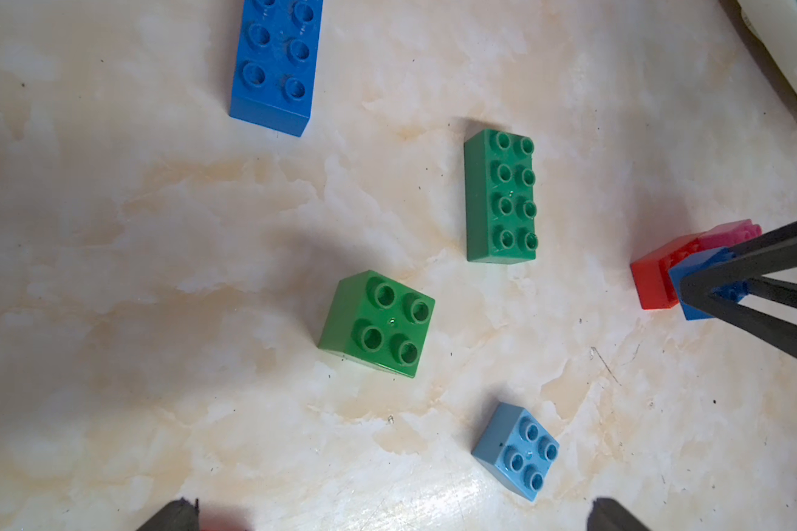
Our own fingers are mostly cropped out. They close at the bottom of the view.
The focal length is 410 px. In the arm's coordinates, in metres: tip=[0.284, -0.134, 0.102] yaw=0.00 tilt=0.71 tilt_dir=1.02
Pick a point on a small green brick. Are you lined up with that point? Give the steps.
Small green brick: at (376, 324)
Spot straight below the gripper: (300, 447)
Offset right in the picture ≈ 0.019 m
Offset up in the picture ≈ 0.048 m
Picture right, in the arm's axes = (cos(yaw), sin(yaw)) = (cos(0.00), sin(0.00)) = (1.000, 0.000)
Picture up, in the arm's axes = (-sin(yaw), cos(yaw)) = (0.000, 1.000)
Move = offset right × picture right + offset up × picture up = 0.019 × (1.000, 0.000) + 0.048 × (0.000, 1.000) = (0.019, 0.048) m
Goal = tip + move = (0.284, -0.134) + (0.019, 0.048) = (0.303, -0.086) m
Distance to move = √(0.019² + 0.048²) = 0.052 m
Lined up (within 0.02 m)? 0.052 ≥ 0.02, so no
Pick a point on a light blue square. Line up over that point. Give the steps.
Light blue square: at (517, 450)
Spot straight below the gripper: (300, 447)
Offset right in the picture ≈ 0.103 m
Offset up in the picture ≈ -0.007 m
Picture right, in the arm's axes = (cos(yaw), sin(yaw)) = (cos(0.00), sin(0.00)) = (1.000, 0.000)
Picture up, in the arm's axes = (-sin(yaw), cos(yaw)) = (0.000, 1.000)
Move = offset right × picture right + offset up × picture up = 0.103 × (1.000, 0.000) + (-0.007) × (0.000, 1.000) = (0.103, -0.007) m
Goal = tip + move = (0.284, -0.134) + (0.103, -0.007) = (0.387, -0.141) m
Distance to move = √(0.103² + (-0.007)²) = 0.103 m
Lined up already (within 0.02 m)? 0.103 ≥ 0.02, so no
